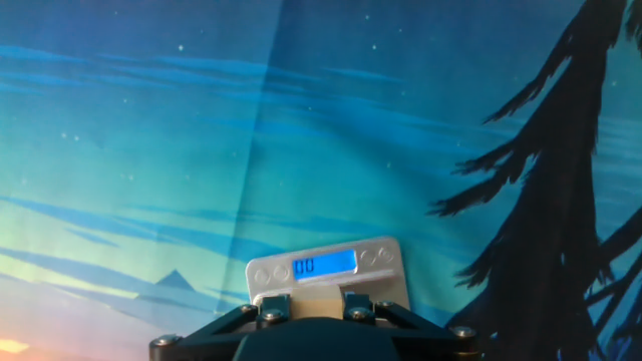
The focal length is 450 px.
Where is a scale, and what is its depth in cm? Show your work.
Position in the image: (359, 265)
Edge pixels: (246, 269), (403, 272)
Apparent size = sqrt((403 - 246)**2 + (272 - 269)**2) = 157 px
Real size ~ 10.6 cm
Depth = focal length * real size / apparent size = 450 * 10.6 / 157 = 30.4 cm
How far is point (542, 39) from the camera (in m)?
0.318
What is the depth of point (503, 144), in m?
0.320
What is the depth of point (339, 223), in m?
0.313
